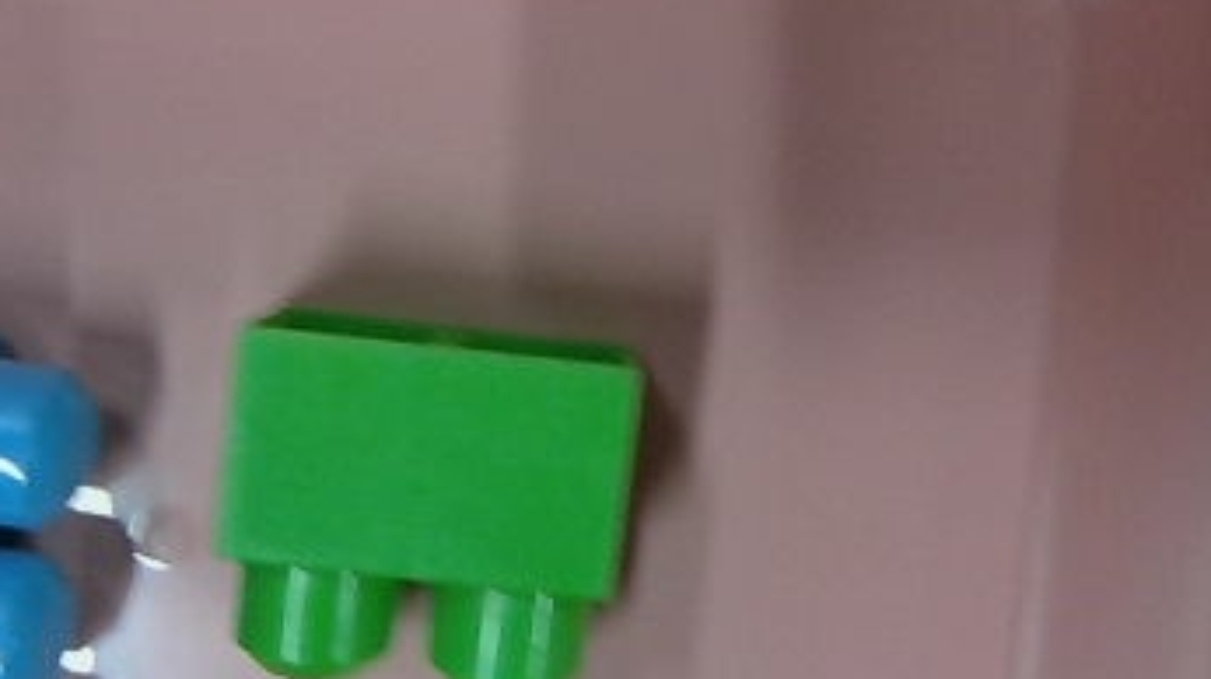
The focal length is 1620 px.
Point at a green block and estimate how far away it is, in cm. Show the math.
Location: (442, 456)
Opposite edges: (229, 484), (621, 532)
Apparent span = √((621 − 229)² + (532 − 484)²) = 395 px
Real span ≈ 6.2 cm
Depth = focal length × real span ÷ apparent span = 1620 × 6.2 ÷ 395 = 25.4 cm
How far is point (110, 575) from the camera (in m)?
0.290
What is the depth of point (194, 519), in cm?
28.9
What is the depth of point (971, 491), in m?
0.288
